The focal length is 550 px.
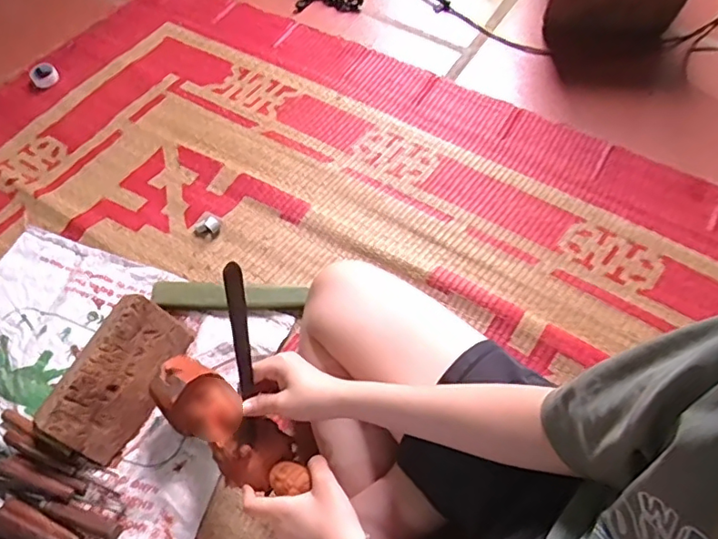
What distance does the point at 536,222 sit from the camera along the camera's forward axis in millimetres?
905

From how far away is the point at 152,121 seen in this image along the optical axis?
988mm

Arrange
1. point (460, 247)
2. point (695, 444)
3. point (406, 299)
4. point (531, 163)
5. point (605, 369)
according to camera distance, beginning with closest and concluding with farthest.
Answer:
point (695, 444)
point (605, 369)
point (406, 299)
point (460, 247)
point (531, 163)

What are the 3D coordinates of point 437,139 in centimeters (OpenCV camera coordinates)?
(13.4, -22.6, 97.2)

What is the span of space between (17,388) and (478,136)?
0.83 meters

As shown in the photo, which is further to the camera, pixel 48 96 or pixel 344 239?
pixel 48 96

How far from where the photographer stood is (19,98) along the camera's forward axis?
3.296ft

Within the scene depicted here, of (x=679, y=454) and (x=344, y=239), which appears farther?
(x=344, y=239)

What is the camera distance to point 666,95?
3.533 ft

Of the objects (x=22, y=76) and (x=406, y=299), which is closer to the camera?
(x=406, y=299)

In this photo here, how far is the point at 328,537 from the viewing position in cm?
51.1

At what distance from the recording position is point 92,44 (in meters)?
1.07

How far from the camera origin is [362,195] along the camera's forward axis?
917mm

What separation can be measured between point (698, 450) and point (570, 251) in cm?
61.9

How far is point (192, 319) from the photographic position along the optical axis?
805 mm

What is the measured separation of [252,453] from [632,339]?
56.0cm

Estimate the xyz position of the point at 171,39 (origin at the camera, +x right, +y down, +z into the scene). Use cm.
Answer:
(-37.6, -46.0, 108.0)

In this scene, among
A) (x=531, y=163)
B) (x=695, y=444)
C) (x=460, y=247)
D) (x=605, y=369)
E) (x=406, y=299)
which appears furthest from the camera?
(x=531, y=163)

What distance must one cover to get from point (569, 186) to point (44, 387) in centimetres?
86.3

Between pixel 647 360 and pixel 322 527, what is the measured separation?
31.9 cm

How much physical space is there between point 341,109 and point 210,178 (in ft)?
0.89

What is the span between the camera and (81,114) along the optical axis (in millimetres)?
997

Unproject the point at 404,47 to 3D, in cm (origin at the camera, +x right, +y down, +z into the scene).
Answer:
(8.7, -43.0, 107.7)
